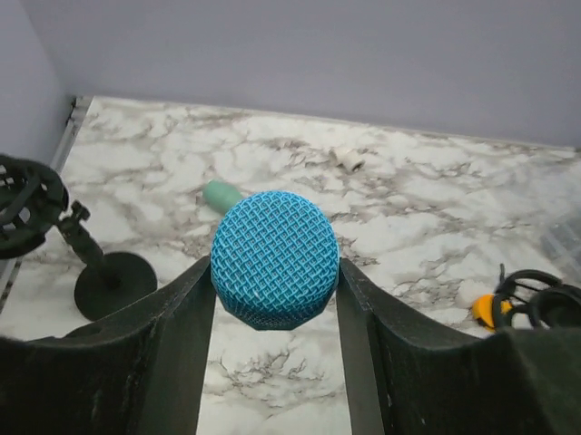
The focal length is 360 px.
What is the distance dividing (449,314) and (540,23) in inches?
20.32

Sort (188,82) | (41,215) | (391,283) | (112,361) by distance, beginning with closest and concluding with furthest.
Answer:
(112,361)
(41,215)
(391,283)
(188,82)

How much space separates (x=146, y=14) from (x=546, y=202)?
84.7cm

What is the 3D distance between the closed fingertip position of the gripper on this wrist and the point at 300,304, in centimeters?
2.9

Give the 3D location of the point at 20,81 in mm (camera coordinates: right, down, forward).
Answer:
(-435, -225, 561)

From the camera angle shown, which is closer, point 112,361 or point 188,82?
point 112,361

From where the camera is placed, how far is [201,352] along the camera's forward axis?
120mm

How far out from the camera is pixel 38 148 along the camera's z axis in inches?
24.20

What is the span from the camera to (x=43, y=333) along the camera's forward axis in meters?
0.471

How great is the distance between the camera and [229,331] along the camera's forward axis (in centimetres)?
51.0

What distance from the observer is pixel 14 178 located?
1.172 feet

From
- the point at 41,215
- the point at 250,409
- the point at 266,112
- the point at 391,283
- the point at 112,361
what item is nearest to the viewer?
the point at 112,361

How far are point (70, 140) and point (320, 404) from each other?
24.61 inches

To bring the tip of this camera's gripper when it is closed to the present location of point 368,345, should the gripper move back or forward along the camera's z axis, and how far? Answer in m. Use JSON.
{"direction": "back", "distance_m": 0.061}

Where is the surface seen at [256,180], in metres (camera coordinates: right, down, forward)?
(-0.067, -0.075, 0.654)

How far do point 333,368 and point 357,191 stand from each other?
1.064 ft

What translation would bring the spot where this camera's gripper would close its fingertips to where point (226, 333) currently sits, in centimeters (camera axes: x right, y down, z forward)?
(-8.9, 14.1, 35.9)

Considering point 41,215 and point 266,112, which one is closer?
point 41,215

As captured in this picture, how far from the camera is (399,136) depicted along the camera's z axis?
779 millimetres

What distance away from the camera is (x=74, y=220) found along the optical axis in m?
0.364

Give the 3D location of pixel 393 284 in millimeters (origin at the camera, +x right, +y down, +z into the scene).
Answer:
(167, 103, 589)

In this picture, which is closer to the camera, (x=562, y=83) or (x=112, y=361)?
(x=112, y=361)

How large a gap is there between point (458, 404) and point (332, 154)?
663 mm

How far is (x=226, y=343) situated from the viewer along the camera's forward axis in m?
0.501

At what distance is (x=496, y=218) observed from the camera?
698 millimetres

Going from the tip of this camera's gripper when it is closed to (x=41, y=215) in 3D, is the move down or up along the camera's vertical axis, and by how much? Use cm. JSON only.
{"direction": "up", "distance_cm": 2.5}

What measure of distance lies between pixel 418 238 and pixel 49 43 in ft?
2.423
